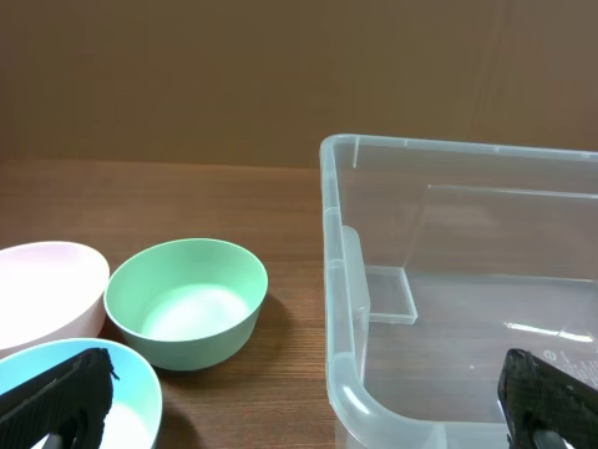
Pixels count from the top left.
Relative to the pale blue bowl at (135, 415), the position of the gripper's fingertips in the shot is higher.
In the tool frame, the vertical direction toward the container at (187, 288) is down.
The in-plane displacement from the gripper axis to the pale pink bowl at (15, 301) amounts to 0.238 m left and 0.126 m down.
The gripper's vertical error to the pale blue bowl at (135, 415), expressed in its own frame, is 0.146 m down.
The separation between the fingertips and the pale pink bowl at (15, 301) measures 0.331 m.
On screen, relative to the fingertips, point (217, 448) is lower.
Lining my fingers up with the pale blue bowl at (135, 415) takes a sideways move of 0.109 m left.
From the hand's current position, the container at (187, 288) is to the left.
